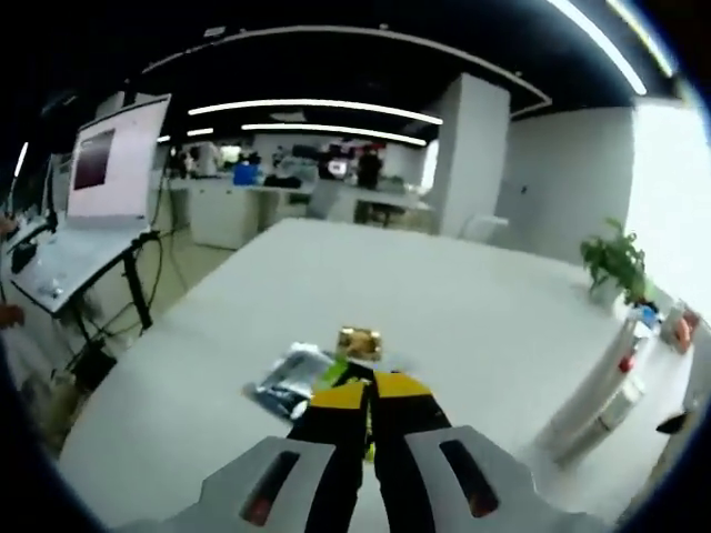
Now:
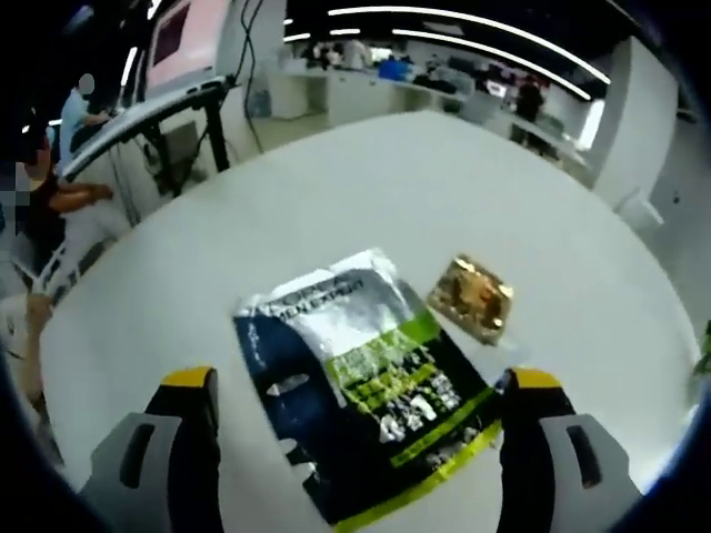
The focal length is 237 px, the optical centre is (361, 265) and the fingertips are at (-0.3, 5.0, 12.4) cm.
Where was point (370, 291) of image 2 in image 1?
[309, 360]
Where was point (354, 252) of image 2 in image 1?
[289, 344]
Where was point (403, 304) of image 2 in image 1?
[327, 360]
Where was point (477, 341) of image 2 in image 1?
[370, 361]
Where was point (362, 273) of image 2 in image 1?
[300, 352]
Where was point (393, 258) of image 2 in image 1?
[311, 340]
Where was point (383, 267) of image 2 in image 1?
[309, 347]
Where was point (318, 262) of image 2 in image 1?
[273, 356]
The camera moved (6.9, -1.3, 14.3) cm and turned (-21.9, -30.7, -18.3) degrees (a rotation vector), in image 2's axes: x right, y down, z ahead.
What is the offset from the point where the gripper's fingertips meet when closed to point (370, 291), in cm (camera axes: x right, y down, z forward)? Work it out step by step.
Match in image 1: (309, 360)
Lens distortion: too large to triangulate
Depth ~ 16.1 cm
Right of the camera = (x - centre x) * depth / focal length = (370 - 361) * 16.1 / 237 = 0.6 cm
Down from the camera = (y - centre y) * depth / focal length = (291 - 265) * 16.1 / 237 = 1.8 cm
Offset = (right, down, depth) - fingertips = (0.6, 1.8, 16.1) - (-0.3, 5.0, 12.4) = (0.9, -3.2, 3.7) cm
Between the fingers? no
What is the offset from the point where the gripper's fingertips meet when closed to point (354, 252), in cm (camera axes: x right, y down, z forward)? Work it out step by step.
Match in image 1: (289, 344)
Lens distortion: too large to triangulate
Depth ~ 18.9 cm
Right of the camera = (x - centre x) * depth / focal length = (354 - 361) * 18.9 / 237 = -0.6 cm
Down from the camera = (y - centre y) * depth / focal length = (252 - 265) * 18.9 / 237 = -1.0 cm
Offset = (right, down, depth) - fingertips = (-0.6, -1.0, 18.9) - (-0.3, 5.0, 12.4) = (-0.3, -6.0, 6.5) cm
Between the fingers? no
